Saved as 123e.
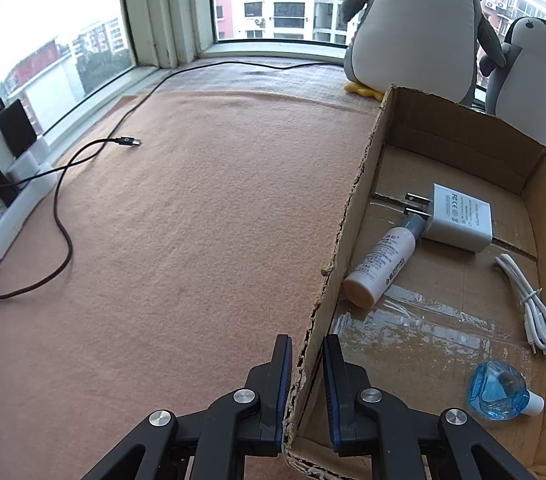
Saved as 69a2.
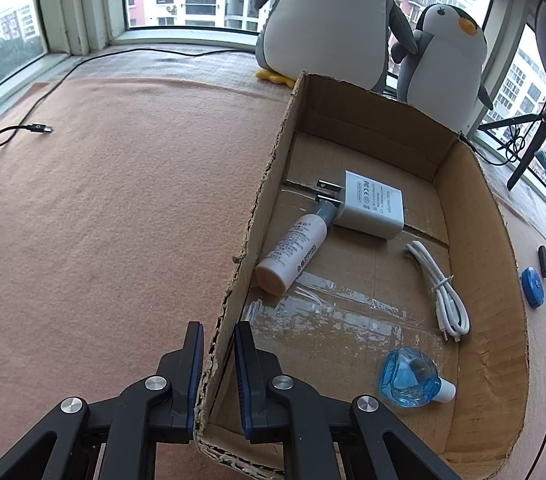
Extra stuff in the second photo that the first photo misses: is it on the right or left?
right
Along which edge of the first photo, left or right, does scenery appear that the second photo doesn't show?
left
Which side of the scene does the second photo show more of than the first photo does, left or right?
right
